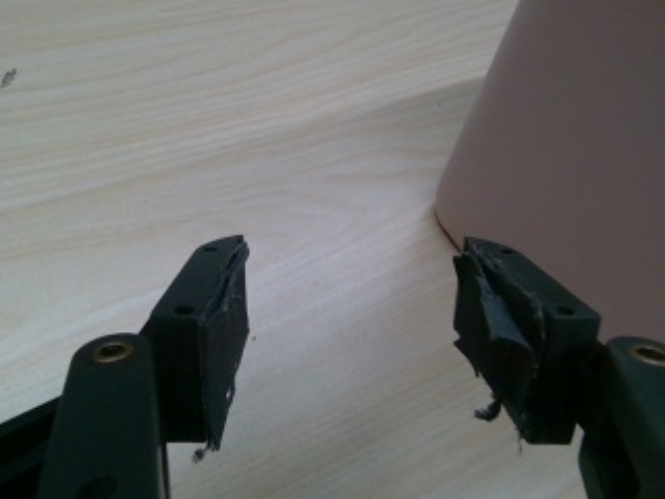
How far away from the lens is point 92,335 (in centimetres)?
15.5

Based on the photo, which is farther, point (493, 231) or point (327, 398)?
point (493, 231)

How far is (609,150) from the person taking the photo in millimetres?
134

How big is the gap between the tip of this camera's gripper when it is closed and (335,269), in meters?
0.072

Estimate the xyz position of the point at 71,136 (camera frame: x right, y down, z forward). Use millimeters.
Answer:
(-123, -54, 206)

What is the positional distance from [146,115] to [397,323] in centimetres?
15.9

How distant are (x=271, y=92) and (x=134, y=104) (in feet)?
0.233

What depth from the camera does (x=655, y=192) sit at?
0.129m

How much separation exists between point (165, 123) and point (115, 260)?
0.265 feet

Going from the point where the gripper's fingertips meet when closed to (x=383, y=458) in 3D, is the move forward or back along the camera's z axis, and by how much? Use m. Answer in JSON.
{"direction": "forward", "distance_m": 0.034}

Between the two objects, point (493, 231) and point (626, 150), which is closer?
point (626, 150)

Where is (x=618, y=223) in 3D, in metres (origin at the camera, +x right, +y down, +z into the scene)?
(0.088, -0.008, 0.141)

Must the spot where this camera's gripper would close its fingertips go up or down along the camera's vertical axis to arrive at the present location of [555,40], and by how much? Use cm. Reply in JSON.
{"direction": "up", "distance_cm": 6.8}

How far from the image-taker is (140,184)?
19.6cm

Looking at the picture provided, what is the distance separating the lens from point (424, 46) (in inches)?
11.32

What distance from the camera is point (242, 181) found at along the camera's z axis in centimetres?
20.4

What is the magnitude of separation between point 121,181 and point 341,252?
102 millimetres

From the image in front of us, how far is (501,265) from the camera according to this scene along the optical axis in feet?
0.298

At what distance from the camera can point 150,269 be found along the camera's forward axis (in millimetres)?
173

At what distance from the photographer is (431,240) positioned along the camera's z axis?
7.89 inches

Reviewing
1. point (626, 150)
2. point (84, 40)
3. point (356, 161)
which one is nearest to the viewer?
point (626, 150)

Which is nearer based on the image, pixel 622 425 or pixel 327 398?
pixel 622 425

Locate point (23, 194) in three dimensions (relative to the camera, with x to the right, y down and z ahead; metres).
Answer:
(-0.131, -0.023, 0.185)

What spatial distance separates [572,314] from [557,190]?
0.093m

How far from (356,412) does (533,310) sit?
0.304 ft

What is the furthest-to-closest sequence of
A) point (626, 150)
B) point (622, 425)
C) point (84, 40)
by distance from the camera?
point (84, 40) > point (626, 150) > point (622, 425)

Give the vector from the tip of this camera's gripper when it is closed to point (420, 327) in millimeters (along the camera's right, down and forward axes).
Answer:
(28, 24, 63)
